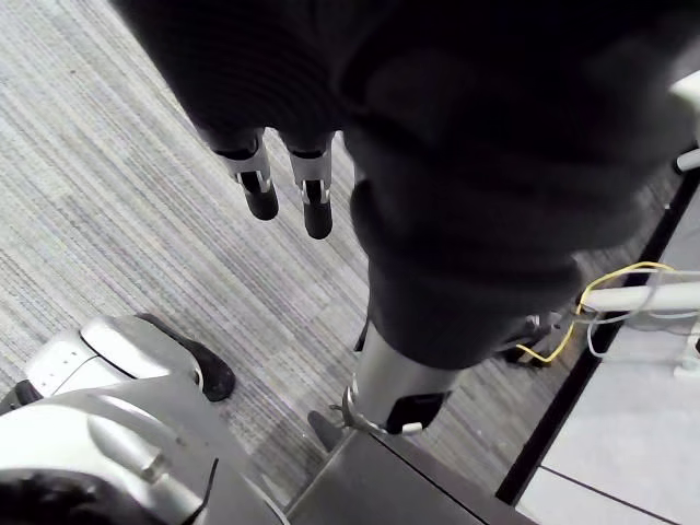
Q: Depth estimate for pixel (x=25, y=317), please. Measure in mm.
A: The estimated depth of pixel (x=25, y=317) from the camera is 495 mm.
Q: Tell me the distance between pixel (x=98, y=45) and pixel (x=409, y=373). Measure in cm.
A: The distance of pixel (x=98, y=45) from pixel (x=409, y=373) is about 77.1 cm.
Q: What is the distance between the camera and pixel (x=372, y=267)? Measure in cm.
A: Measured from the camera, pixel (x=372, y=267) is 8.3 cm away.
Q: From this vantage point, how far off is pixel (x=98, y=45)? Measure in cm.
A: Measured from the camera, pixel (x=98, y=45) is 55.9 cm away.
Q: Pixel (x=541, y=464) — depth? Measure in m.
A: In this image, the depth of pixel (x=541, y=464) is roughly 0.722 m.
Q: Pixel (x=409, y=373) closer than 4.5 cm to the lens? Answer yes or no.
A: No.
